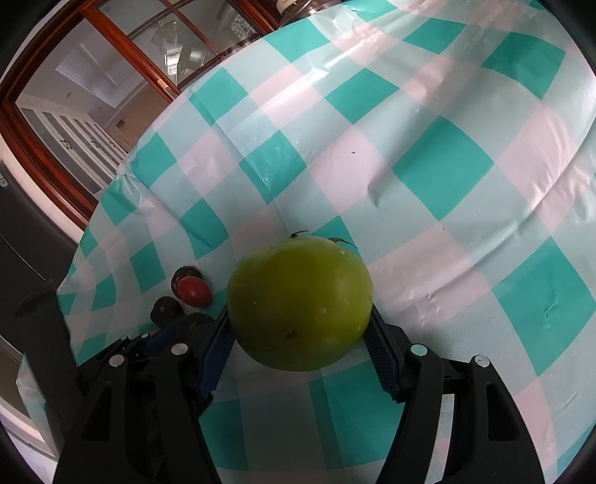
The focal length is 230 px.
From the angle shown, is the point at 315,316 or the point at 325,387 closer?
the point at 315,316

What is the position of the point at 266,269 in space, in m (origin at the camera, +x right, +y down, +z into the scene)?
(-0.012, 0.008, 0.086)

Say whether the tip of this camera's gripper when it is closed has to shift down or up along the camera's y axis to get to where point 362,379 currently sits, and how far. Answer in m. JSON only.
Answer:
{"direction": "down", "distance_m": 0.031}

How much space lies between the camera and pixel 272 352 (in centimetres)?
8.5

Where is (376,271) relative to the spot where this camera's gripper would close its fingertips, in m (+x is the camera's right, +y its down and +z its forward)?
(0.046, -0.022, 0.007)

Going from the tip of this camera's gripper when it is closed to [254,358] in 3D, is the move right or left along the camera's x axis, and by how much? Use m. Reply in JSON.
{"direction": "left", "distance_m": 0.021}

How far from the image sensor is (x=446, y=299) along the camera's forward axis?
99mm

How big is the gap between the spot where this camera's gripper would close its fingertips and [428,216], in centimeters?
10.1

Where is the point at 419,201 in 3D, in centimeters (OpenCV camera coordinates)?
(8.1, -3.1, 13.7)

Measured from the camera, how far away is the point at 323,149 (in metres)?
0.194

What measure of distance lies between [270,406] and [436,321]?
0.354 feet

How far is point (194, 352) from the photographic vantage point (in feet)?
0.245

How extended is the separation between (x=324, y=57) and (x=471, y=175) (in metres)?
0.195

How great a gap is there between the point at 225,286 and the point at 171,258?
0.106m

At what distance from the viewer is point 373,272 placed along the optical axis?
0.136 metres

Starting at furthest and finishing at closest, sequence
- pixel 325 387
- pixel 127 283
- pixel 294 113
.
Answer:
pixel 127 283 → pixel 294 113 → pixel 325 387

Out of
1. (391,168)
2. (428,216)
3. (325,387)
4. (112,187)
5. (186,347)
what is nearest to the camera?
(186,347)

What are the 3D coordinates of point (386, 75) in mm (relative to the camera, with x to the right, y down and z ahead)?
(81, -161, 158)

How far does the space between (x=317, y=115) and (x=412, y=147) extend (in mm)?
107

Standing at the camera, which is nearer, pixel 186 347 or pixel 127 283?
pixel 186 347

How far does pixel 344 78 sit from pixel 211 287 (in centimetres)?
26.3

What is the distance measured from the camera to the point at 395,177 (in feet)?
0.494

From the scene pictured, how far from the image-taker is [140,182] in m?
0.237

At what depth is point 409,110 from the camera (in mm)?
143

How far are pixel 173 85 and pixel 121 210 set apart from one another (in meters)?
1.009

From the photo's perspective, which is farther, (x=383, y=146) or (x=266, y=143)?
(x=266, y=143)

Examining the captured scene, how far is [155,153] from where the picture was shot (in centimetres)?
22.5
